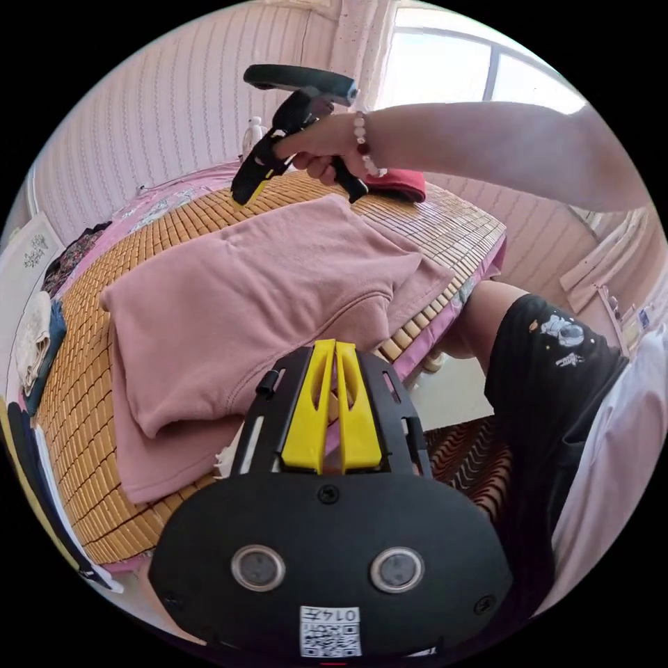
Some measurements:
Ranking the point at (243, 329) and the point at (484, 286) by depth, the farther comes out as the point at (484, 286).
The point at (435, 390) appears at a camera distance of 0.812 metres.
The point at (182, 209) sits 0.447 metres from the camera.
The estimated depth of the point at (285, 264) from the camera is 0.266 metres.
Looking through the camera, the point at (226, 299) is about 0.223 metres away.
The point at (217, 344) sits 0.194 metres from the camera.
